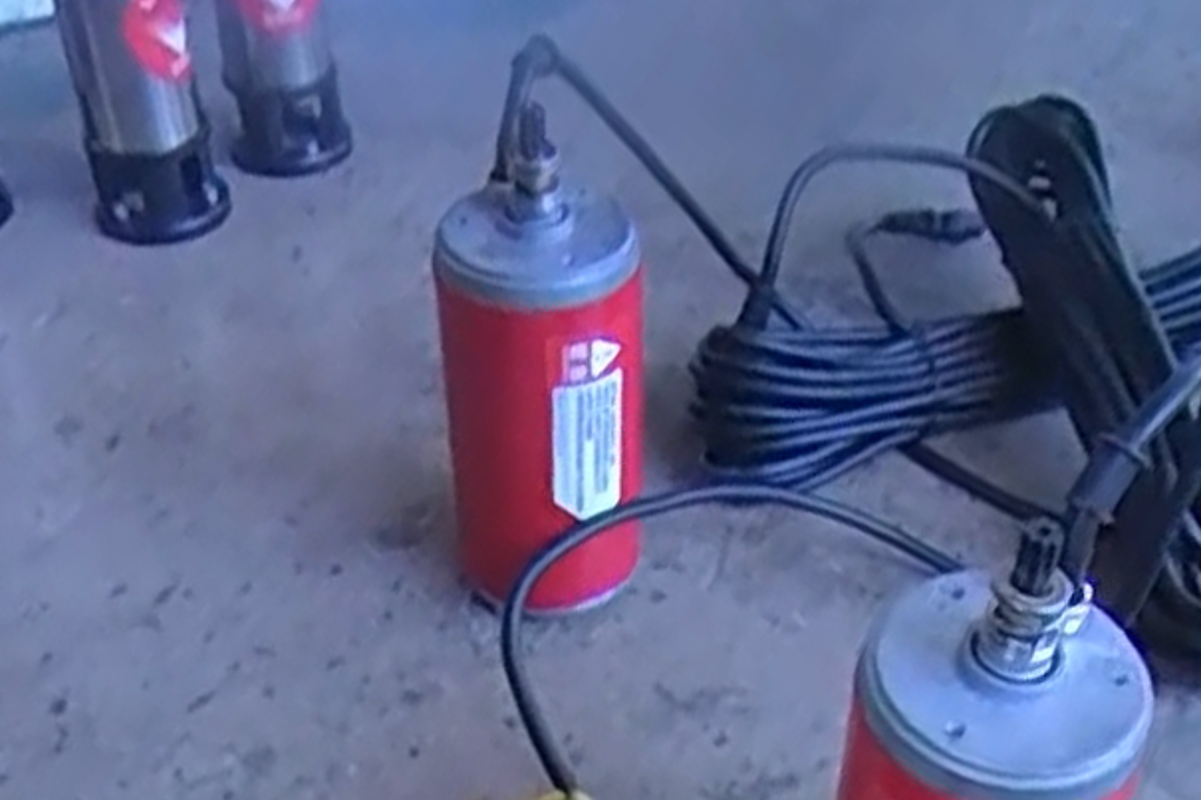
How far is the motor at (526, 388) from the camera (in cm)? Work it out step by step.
Opposite edges: (539, 103), (536, 612)
Real size ≈ 19.8 cm
Apparent size = √((539 − 536)² + (612 − 103)²) = 509 px
Focal length ≈ 1480 px
Depth = focal length × real size ÷ apparent size = 1480 × 19.8 ÷ 509 = 57.6 cm
